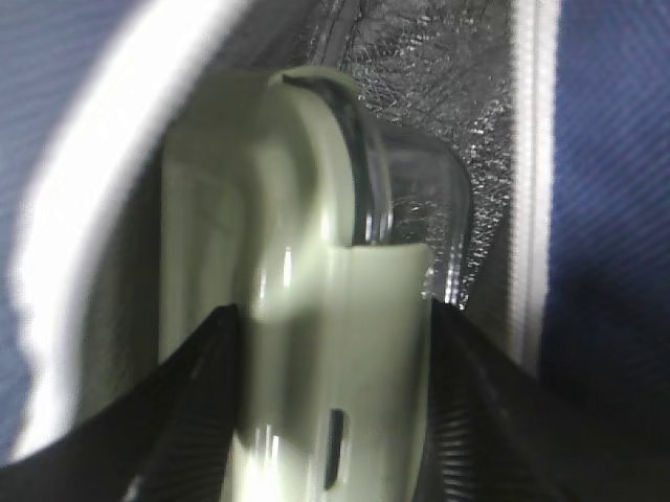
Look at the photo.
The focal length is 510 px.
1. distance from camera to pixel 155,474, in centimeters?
6.5 cm
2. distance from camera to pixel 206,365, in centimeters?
9.1 cm
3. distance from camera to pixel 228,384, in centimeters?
10.5 cm
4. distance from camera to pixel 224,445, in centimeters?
10.2 cm
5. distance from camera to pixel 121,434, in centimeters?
7.0 cm
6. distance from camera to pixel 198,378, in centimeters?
8.6 cm
